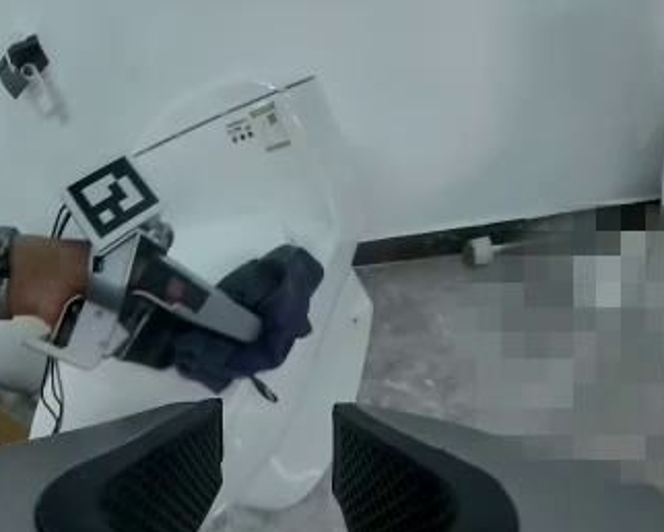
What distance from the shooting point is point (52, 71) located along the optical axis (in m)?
0.649

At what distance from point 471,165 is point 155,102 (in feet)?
2.841

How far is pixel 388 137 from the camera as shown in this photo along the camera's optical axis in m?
0.726

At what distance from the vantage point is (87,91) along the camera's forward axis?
0.700 m

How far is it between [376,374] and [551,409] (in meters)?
0.375

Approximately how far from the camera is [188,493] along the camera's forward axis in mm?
76

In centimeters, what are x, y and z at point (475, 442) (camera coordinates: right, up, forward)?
(3.7, -4.3, 7.1)

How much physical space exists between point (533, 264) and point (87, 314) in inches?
37.09

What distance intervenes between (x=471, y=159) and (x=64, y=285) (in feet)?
2.703

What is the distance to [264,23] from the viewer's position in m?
0.573

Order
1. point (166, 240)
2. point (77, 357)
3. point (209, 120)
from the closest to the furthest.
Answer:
point (77, 357) → point (166, 240) → point (209, 120)

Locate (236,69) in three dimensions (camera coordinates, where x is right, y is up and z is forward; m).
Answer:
(-0.219, 0.481, 0.650)

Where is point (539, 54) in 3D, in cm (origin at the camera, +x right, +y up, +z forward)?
(45.9, 43.7, 54.1)

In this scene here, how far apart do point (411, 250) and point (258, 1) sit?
76.7cm

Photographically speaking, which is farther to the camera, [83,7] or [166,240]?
[83,7]

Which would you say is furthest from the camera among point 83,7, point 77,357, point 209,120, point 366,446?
point 83,7

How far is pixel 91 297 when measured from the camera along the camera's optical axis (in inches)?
6.73

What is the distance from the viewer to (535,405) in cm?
55.2

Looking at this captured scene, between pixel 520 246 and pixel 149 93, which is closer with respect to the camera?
pixel 149 93

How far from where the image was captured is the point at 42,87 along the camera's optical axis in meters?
0.642

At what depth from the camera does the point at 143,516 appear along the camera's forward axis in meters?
0.054

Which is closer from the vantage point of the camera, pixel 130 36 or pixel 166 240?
pixel 166 240

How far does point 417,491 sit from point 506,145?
0.820 metres
